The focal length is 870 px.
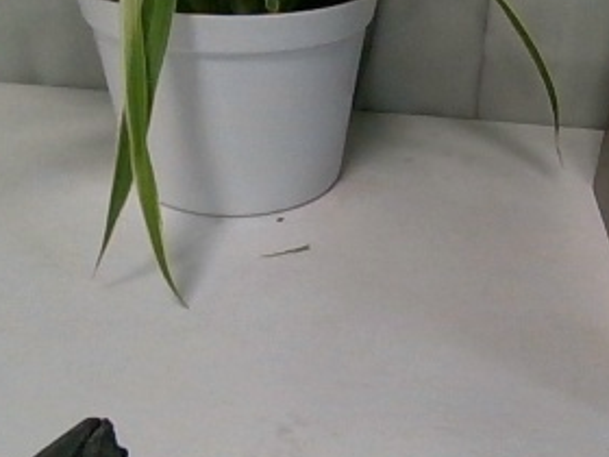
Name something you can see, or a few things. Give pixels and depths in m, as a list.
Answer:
- potted plant (240, 62): 0.497 m

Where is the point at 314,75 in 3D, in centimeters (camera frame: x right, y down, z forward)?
(0.7, -9.0, 52.6)

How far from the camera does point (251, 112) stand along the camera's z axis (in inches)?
20.47

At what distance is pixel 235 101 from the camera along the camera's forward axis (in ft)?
1.685

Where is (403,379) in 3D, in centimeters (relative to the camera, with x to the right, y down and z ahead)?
(4.9, 7.5, 42.5)

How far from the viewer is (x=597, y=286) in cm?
49.8

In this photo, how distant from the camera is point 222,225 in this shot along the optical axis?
0.562 metres

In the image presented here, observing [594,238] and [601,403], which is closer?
[601,403]

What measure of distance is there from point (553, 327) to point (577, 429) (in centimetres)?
8.4

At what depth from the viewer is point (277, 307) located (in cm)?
48.1

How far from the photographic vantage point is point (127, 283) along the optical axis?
19.75 inches

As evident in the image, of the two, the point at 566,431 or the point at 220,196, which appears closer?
the point at 566,431

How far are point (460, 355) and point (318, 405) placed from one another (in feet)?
0.271

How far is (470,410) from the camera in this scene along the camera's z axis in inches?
15.88

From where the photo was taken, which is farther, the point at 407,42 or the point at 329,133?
the point at 407,42

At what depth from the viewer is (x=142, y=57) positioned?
42.8 centimetres

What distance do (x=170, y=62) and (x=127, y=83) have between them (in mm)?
73

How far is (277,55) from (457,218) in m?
0.161
